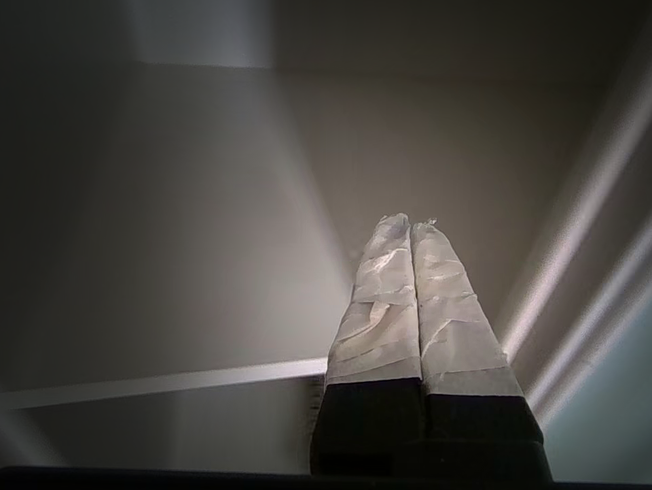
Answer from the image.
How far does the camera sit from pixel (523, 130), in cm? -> Pixel (523, 130) sits about 53.7 centimeters away.
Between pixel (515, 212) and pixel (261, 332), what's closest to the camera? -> Going with pixel (261, 332).
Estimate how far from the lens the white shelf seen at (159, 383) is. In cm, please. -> Roughly 27.0 centimeters.
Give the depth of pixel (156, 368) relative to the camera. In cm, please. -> Maybe 27.7 centimeters.
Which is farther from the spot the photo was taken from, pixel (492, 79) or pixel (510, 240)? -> Pixel (492, 79) is the more distant one.
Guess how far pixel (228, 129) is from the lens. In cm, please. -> Close to 47.0 centimeters.
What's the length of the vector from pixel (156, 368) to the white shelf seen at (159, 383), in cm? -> 1.1 centimeters or so.
